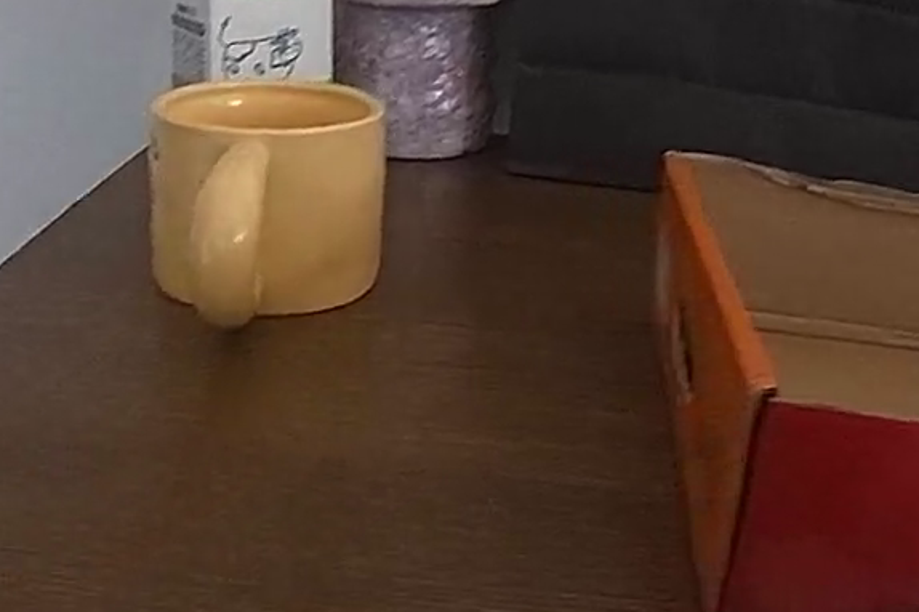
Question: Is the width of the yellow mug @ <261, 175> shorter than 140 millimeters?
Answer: Yep

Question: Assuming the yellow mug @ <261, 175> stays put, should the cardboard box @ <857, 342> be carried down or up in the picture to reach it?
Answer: Up

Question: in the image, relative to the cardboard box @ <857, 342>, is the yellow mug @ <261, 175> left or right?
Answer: Left

